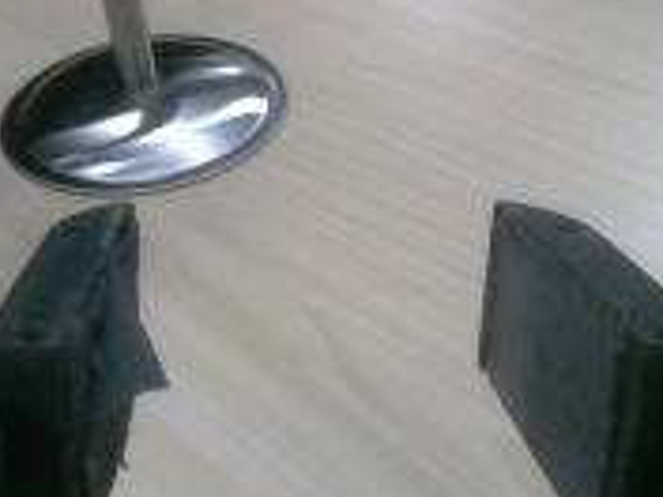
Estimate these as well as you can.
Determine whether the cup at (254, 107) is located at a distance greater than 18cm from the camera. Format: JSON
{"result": true}

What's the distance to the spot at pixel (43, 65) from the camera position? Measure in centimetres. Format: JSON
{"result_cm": 44.1}

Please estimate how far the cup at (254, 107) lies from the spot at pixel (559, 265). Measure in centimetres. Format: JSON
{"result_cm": 32.0}

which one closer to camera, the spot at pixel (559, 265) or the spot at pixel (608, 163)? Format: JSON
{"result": "spot at pixel (559, 265)"}

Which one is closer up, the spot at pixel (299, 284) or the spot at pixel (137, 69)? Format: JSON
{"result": "spot at pixel (299, 284)"}

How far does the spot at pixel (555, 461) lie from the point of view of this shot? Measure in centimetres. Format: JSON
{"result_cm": 8.9}

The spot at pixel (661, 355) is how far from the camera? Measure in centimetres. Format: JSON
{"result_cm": 7.4}

